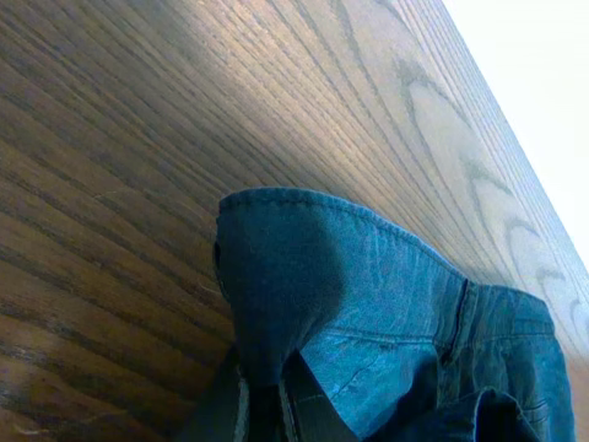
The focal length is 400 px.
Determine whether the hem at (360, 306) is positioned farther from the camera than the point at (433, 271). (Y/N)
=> N
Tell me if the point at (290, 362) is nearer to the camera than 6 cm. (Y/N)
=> N
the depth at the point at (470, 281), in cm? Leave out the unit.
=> 31.9
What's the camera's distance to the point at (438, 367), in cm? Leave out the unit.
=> 27.3
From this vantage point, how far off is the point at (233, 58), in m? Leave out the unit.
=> 0.168
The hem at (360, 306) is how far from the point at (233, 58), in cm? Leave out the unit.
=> 13.8
